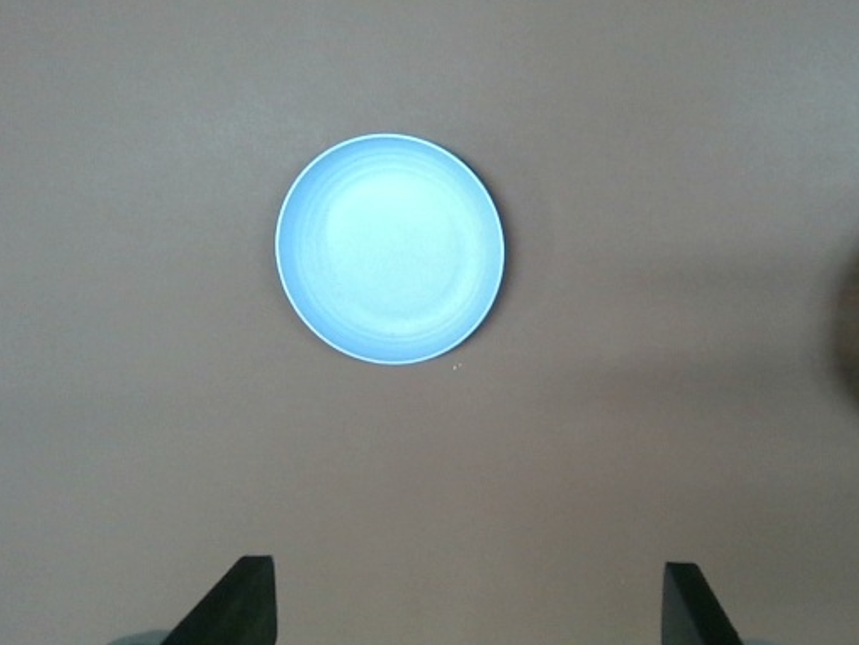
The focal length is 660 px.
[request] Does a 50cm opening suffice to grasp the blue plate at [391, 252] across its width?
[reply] Yes.
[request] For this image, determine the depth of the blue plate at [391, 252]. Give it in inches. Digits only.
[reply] 23.1
